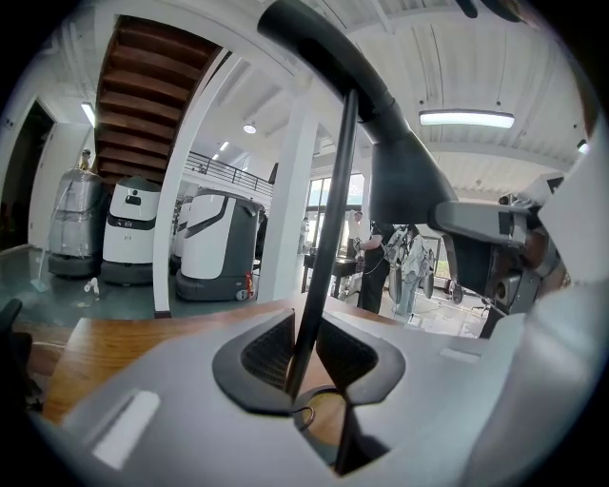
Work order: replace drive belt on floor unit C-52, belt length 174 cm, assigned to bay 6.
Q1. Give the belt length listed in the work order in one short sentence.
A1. The listed belt length is 174 cm.

Q2. Next, the distance between point (205, 222) and point (227, 242). A rough figure will do. Use a full sentence.
A2. Measured point to point, point (205, 222) and point (227, 242) are 0.3 m apart.

Q3. I need the actual distance from the spot at (328, 238) to point (276, 149), not the on-screen one. A rough figure will do. Use a full sentence.
A3. Taking depth into account, the spot at (328, 238) and point (276, 149) are 7.7 m apart.

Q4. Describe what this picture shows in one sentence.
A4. A fisheye view from a gripper shows a black rod between its dark jaws, with large white and grey machines, a staircase and people in a bright workshop behind.

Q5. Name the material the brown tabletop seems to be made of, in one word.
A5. Wood

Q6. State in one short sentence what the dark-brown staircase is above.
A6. The staircase is above the upright wheeled machines on the left.

Q7. Range to point (304, 191)? A rough figure will do. Tell me briefly.
A7. The picture puts point (304, 191) at a depth of 1.2 m.

Q8. Tell me the distance from the viewpoint to the spot at (328, 238). A rough figure will do. Tell me briefly.
A8. The spot at (328, 238) sits 0.1 m from the camera.

